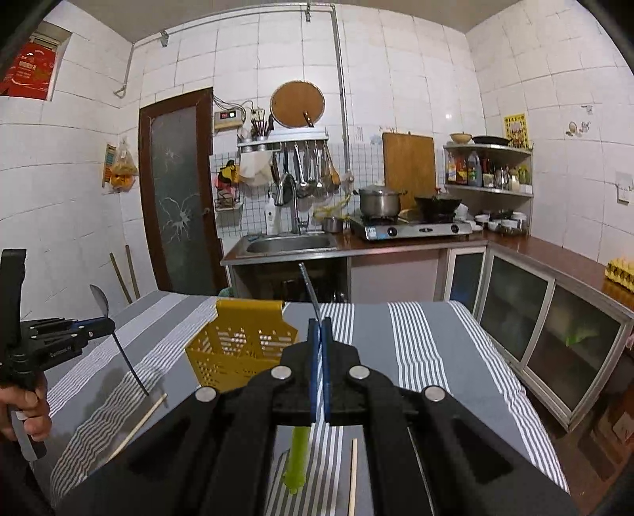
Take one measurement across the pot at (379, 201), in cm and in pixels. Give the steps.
Physical size ≈ 18.7 cm
Edge pixels: (380, 185), (380, 218)
Size in the image = 218 − 185 = 33 px
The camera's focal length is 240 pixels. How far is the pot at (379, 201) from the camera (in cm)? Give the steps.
Distance from the camera = focal length × physical size ÷ size in the image = 240 × 18.7 ÷ 33 = 136.0 cm
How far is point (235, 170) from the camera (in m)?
1.409
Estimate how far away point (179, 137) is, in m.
1.414
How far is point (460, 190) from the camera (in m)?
1.674
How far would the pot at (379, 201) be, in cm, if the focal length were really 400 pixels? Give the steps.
Distance from the camera = focal length × physical size ÷ size in the image = 400 × 18.7 ÷ 33 = 226.7 cm
